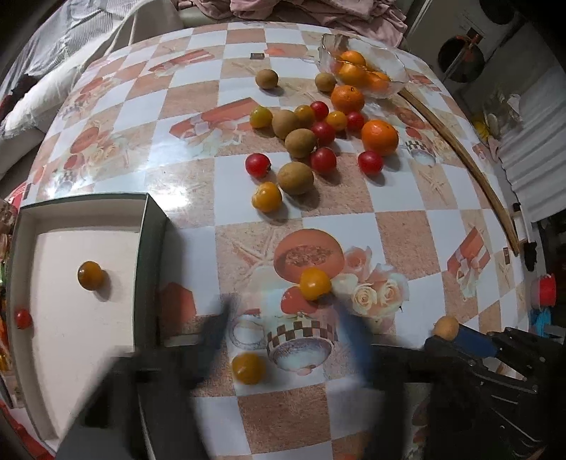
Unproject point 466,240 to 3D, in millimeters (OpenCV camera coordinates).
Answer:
(210, -1, 188)

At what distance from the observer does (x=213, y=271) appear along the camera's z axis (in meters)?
0.148

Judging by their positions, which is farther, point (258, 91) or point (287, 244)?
point (258, 91)

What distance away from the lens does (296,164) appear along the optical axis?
154 mm

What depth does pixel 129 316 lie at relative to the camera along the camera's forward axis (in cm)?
12.5

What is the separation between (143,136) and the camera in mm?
169

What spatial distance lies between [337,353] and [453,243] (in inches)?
6.58

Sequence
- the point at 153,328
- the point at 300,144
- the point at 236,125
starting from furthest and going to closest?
1. the point at 236,125
2. the point at 300,144
3. the point at 153,328

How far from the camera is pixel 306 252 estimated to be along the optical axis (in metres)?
0.160

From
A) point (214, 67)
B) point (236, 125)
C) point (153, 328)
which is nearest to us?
point (153, 328)

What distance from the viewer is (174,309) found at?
0.448 ft

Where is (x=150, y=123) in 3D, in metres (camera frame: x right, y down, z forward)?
(-0.143, -0.126, 0.174)

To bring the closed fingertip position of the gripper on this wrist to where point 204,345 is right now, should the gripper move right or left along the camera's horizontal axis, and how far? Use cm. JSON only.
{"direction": "left", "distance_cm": 3.2}

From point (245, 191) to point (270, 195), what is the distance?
1.13 inches

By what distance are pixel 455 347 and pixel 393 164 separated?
18.1 centimetres

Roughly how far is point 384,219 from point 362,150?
0.247 ft

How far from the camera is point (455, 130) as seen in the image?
0.809 ft

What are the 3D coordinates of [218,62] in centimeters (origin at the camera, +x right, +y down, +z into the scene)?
(-9.1, -24.4, 21.3)

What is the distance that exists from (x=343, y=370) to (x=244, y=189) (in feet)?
0.524

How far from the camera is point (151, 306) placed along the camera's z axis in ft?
0.404

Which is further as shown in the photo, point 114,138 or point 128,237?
point 114,138

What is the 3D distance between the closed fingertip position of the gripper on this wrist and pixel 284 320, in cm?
2.5

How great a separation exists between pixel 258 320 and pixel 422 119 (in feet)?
1.080

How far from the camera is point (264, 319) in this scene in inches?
5.65

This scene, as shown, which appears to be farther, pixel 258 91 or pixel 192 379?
pixel 258 91

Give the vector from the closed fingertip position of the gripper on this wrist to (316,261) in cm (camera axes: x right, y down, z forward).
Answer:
(2.4, -2.0, 2.9)

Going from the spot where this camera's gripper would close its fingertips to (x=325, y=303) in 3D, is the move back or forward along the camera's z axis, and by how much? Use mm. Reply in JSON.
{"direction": "forward", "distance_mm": 21}
